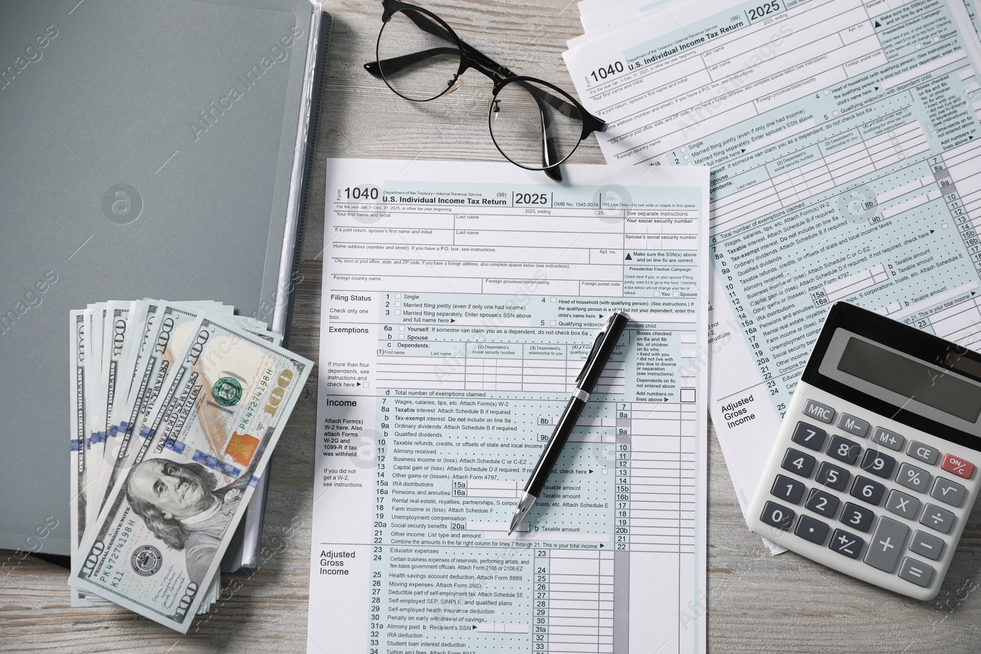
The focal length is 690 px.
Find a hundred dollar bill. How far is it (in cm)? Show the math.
Location: (190, 472)
Edges: (125, 604), (258, 336)
Apparent span = sqrt((258 - 125)^2 + (604 - 336)^2) = 299 px
Actual span: about 15.6 cm
Depth = focal length * actual span / apparent span = 690 * 15.6 / 299 = 36.0 cm
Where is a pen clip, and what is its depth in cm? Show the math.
Location: (595, 349)
Edges: (577, 384), (611, 315)
Apparent span = sqrt((611 - 577)^2 + (384 - 315)^2) = 77 px
Actual span: about 4.1 cm
Depth = focal length * actual span / apparent span = 690 * 4.1 / 77 = 36.7 cm
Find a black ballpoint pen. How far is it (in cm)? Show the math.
Location: (570, 413)
Edges: (509, 534), (621, 311)
Apparent span = sqrt((621 - 509)^2 + (534 - 311)^2) = 250 px
Actual span: about 13.4 cm
Depth = focal length * actual span / apparent span = 690 * 13.4 / 250 = 37.0 cm
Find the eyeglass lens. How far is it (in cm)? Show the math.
Location: (417, 56)
Edges: (393, 14), (439, 96)
Apparent span = sqrt((439 - 393)^2 + (96 - 14)^2) = 94 px
Actual span: about 5.3 cm
Depth = focal length * actual span / apparent span = 690 * 5.3 / 94 = 38.9 cm
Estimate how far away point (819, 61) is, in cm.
38.9
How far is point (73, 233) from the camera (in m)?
0.38
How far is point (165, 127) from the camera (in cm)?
37.8
